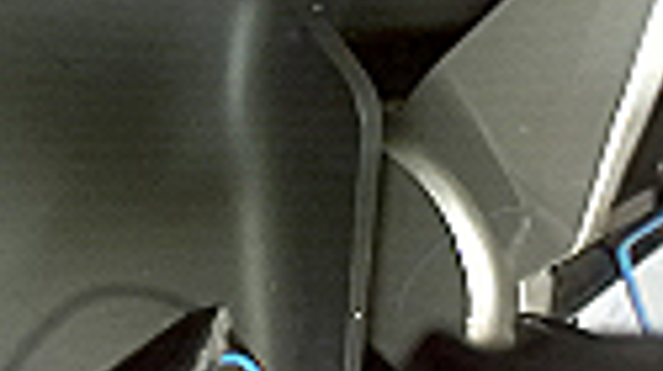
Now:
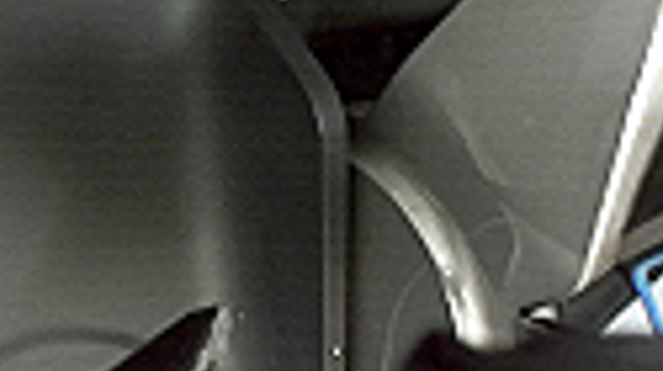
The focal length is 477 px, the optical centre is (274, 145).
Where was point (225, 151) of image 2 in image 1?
[273, 137]
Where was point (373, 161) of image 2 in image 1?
[404, 150]
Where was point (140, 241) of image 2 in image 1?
[196, 213]
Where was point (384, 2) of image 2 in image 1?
[404, 14]
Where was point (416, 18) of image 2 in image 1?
[431, 29]
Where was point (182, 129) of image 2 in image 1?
[237, 117]
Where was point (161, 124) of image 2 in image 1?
[220, 112]
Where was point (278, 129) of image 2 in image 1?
[322, 120]
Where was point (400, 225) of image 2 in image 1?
[423, 205]
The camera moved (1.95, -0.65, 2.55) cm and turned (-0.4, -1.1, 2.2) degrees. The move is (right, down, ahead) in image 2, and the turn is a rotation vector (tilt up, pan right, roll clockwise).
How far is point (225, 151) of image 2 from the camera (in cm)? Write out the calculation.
Match in image 1: (273, 137)
Lens distortion: small
With the camera's turn undone = (273, 137) rotated by (0.4, 1.1, -2.2) degrees = (282, 134)
Parallax in x = 282 - 225 = 57 px
Pixels from centre = 282 - 274 = 8 px
Depth = (focal length * move right - pixels from centre * move ahead) / parallax = (477 * 1.95 - 8 * 2.55) / 57 = (930.15 - 20.4) / 57 = 909.75 / 57 = 16.0 cm
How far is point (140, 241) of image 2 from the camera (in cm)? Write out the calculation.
Match in image 1: (196, 213)
Lens distortion: small
With the camera's turn undone = (196, 213) rotated by (0.4, 1.1, -2.2) degrees = (208, 212)
Parallax in x = 208 - 140 = 68 px
Pixels from centre = 208 - 274 = -66 px
Depth = (focal length * move right - pixels from centre * move ahead) / parallax = (477 * 1.95 - (-66) * 2.55) / 68 = (930.15 - (-168.3)) / 68 = 1098.45 / 68 = 16.2 cm
